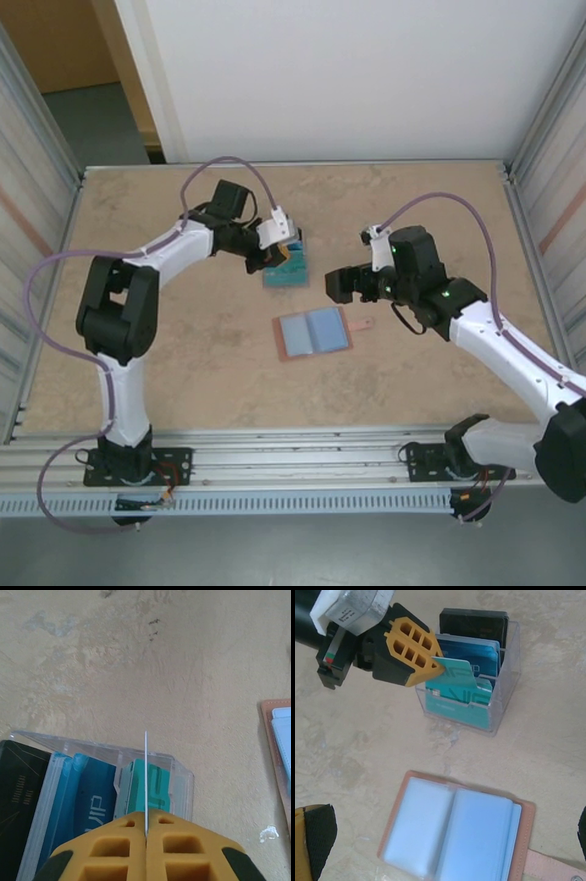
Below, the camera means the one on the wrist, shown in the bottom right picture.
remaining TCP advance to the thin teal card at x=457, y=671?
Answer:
175 millimetres.
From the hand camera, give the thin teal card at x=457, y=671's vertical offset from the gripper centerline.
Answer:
10 millimetres up.
